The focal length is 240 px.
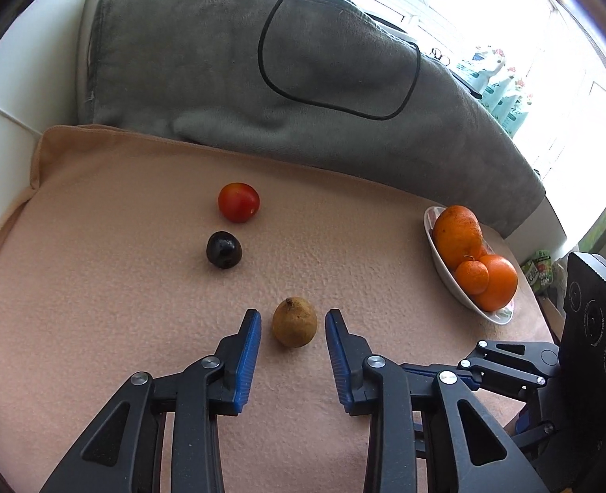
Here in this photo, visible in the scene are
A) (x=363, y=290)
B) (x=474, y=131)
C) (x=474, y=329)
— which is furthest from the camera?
(x=474, y=131)

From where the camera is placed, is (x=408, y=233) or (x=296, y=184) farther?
(x=408, y=233)

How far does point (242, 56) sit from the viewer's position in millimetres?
160

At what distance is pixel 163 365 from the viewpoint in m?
0.101

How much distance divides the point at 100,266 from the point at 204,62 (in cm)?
19.3

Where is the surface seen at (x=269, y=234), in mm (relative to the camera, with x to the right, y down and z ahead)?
(-26, -10, 190)

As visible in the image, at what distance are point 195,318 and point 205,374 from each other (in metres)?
0.065

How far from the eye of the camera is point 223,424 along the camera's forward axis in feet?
0.305

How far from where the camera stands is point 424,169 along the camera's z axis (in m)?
0.263

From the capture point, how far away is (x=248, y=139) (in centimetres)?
21.9

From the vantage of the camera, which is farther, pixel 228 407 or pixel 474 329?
pixel 474 329

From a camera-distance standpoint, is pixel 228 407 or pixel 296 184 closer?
pixel 228 407

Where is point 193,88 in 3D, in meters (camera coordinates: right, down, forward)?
(-0.104, -0.155, 0.182)

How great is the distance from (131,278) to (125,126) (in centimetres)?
17.5

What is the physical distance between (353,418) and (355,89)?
10.57 inches

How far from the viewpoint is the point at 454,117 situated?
0.214m

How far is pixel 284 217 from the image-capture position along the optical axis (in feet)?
0.683

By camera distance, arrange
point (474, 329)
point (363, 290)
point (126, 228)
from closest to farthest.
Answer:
point (126, 228) → point (363, 290) → point (474, 329)

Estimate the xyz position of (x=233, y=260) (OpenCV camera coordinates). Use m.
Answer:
(-0.045, 0.009, 0.152)

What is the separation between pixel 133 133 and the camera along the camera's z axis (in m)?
0.176

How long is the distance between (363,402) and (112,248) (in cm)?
17.0

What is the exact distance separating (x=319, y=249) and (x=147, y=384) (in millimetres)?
161

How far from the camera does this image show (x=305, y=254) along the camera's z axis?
7.49 inches
